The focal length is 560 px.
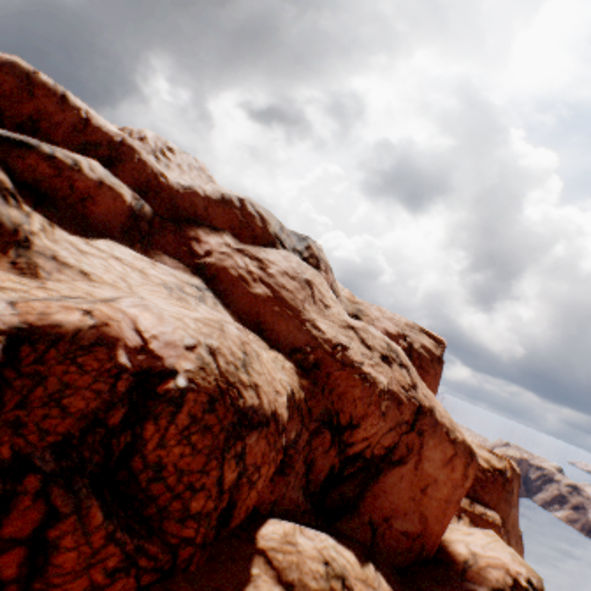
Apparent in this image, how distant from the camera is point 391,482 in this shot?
33.8 metres

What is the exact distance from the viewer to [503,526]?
173 ft

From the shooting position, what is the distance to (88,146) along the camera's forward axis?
98.1 feet

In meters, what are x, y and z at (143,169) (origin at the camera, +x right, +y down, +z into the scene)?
(-8.03, -6.86, 31.29)

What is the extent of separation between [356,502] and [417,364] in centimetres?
1304

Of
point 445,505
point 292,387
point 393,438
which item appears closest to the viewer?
point 292,387

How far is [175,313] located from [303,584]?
36.2ft

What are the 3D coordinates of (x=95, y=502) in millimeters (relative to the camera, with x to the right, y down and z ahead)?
(-5355, 5638, 16724)

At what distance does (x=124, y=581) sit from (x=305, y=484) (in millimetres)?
11515

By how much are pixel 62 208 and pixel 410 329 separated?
28196 millimetres

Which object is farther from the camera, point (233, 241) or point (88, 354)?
point (233, 241)

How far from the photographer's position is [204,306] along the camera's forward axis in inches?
1011

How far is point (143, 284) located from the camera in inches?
978

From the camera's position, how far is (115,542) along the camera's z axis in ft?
56.2

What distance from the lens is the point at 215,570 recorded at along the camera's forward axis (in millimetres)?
20021

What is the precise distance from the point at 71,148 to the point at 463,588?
32902 millimetres

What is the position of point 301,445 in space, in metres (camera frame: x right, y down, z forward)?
(0.46, 7.25, 28.05)

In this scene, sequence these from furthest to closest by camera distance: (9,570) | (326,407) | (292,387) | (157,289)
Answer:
(326,407)
(292,387)
(157,289)
(9,570)

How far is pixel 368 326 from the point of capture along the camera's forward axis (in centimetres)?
3685

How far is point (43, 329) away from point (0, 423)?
289 cm

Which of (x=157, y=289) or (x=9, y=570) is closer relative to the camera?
(x=9, y=570)

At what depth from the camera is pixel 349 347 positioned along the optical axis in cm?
3221
